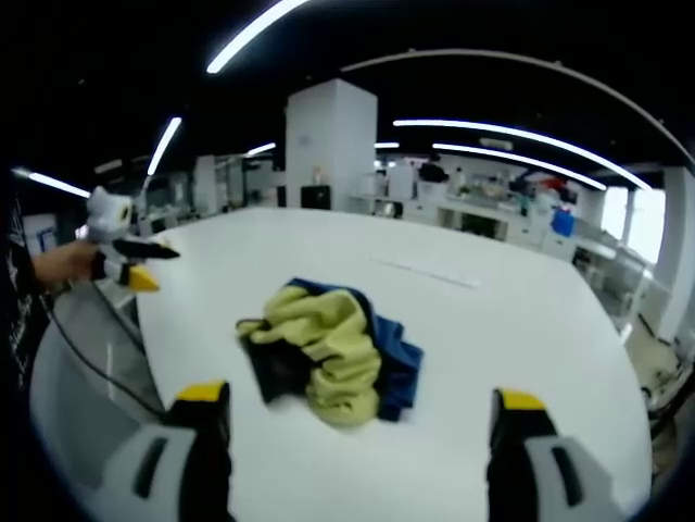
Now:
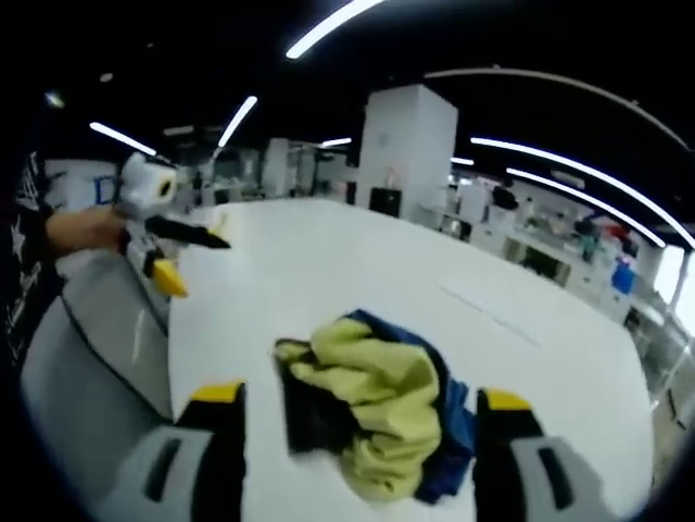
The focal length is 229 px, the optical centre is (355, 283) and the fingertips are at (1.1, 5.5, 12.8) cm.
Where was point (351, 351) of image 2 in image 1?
[293, 307]
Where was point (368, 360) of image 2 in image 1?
[306, 308]
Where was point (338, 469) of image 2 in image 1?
[306, 406]
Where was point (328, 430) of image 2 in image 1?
[288, 372]
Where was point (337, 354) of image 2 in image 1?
[283, 312]
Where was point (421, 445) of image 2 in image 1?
[364, 364]
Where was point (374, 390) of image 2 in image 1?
[316, 330]
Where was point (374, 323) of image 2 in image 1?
[308, 285]
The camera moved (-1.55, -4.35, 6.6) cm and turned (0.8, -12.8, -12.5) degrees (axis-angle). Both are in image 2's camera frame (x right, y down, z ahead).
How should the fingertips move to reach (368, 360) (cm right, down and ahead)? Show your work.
In image 1: (306, 308)
Lens distortion: small
Without the rotation = (306, 308) rotated by (-0.8, 12.8, 12.5) degrees = (353, 305)
Shift in y = 305 − 360 = -55 px
Pixels from centre = 305 − 283 = 22 px
Depth = (focal length × move down − pixels from centre × move ahead) / shift = (229 × (-4.35) − 22 × 6.6) / (-55) = (-996.15 − 145.2) / (-55) = -1141.35 / (-55) = 20.8 cm
Right of the camera ≈ 1.2 cm
Down from the camera ≈ 7.3 cm
Offset = (right, down, depth) − fingertips = (1.2, 7.3, 20.8) − (1.1, 5.5, 12.8) = (0.1, 1.8, 8.0) cm
Between the fingers? no
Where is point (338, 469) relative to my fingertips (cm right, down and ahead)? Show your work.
In image 1: (306, 406)
Lens distortion: too large to triangulate
Estimated depth ≈ 15.9 cm
Right of the camera ≈ -1.6 cm
Down from the camera ≈ 17.1 cm
Offset = (right, down, depth) − fingertips = (-1.6, 17.1, 15.9) − (1.1, 5.5, 12.8) = (-2.7, 11.6, 3.1) cm
Between the fingers? no
